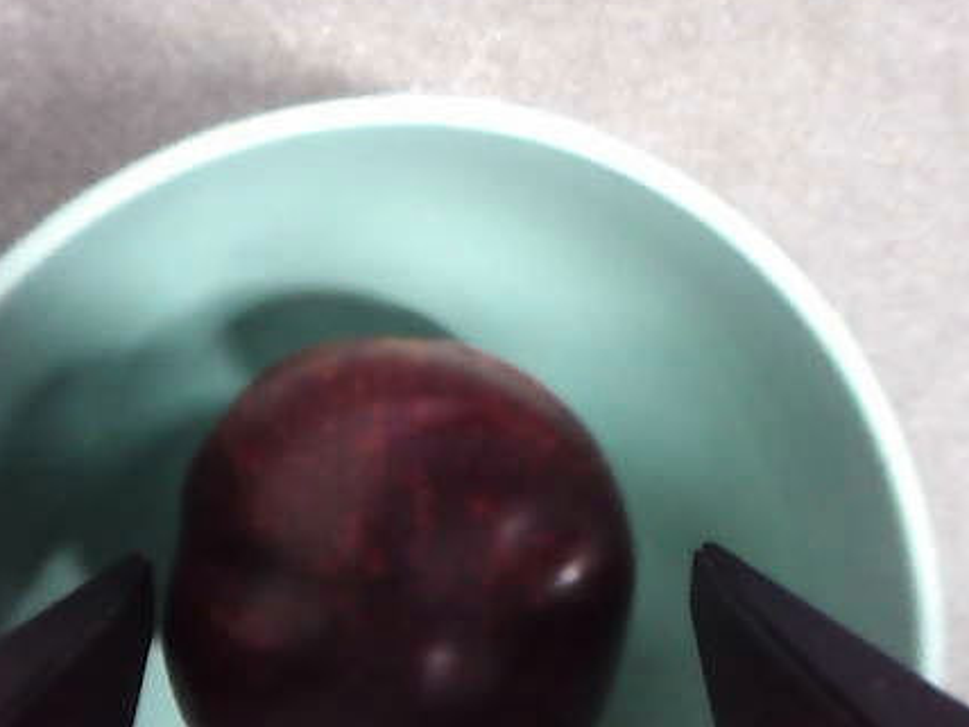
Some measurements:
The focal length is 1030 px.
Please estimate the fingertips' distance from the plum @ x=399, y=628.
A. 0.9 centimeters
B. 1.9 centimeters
B
